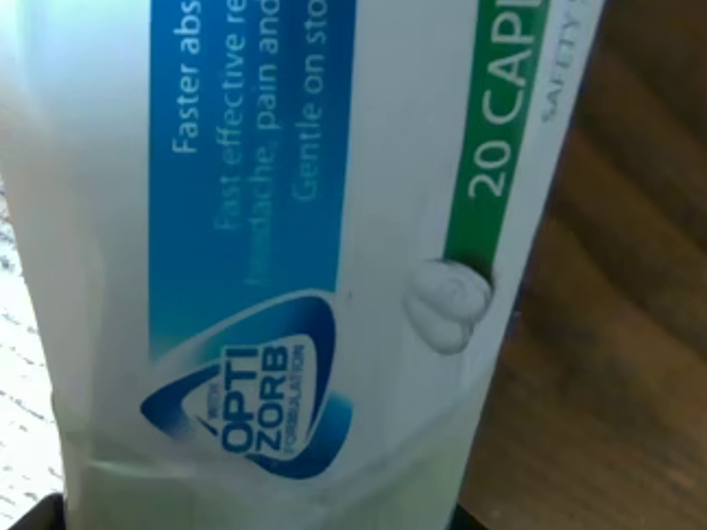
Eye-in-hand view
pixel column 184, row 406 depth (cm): 6.2
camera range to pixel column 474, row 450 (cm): 11.2
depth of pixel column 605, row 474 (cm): 11.7
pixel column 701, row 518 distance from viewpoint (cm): 12.3
